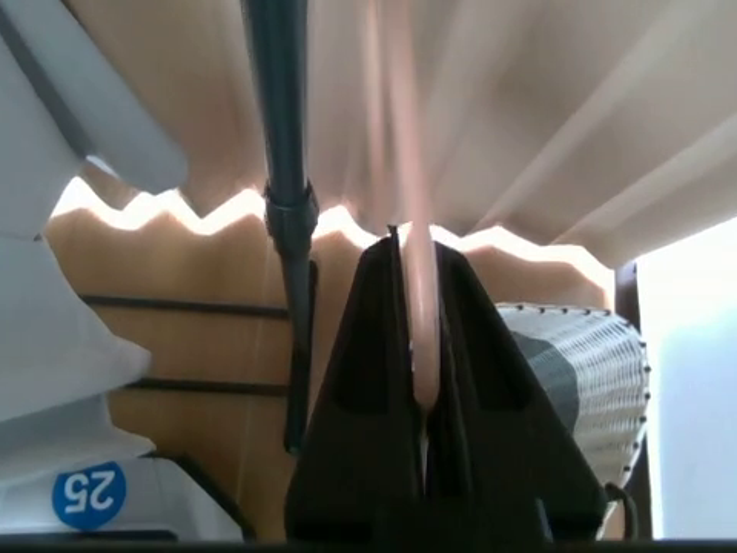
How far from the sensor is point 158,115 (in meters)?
0.62

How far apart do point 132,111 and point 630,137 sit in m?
0.64

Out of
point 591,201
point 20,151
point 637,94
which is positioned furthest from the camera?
point 591,201

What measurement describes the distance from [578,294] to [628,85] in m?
0.65

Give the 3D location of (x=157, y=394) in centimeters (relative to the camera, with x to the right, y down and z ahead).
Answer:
(-39.5, 22.0, 94.0)

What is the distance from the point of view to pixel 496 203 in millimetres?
936

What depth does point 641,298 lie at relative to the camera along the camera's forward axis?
39.82 inches

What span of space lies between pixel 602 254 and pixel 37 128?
1.07 meters

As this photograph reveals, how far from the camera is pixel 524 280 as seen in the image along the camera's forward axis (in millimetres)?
1127

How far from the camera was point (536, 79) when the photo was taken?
1.853ft

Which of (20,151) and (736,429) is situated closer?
(20,151)

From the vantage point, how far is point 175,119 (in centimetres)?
63.4

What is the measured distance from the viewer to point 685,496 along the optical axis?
857 mm

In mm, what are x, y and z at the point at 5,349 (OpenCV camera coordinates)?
(-314, 63, 433)

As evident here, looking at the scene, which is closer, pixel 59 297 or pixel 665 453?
pixel 59 297

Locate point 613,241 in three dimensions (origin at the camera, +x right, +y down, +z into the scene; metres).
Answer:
(0.523, -0.073, 1.060)

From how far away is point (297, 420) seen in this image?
3.068ft

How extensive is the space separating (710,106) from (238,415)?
0.89m

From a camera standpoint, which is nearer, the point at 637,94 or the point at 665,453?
the point at 637,94

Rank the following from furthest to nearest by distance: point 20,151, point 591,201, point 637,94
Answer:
1. point 591,201
2. point 637,94
3. point 20,151

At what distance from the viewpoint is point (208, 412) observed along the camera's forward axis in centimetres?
95.0

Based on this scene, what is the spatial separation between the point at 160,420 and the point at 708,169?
101.2 cm

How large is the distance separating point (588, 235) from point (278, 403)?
0.73 meters
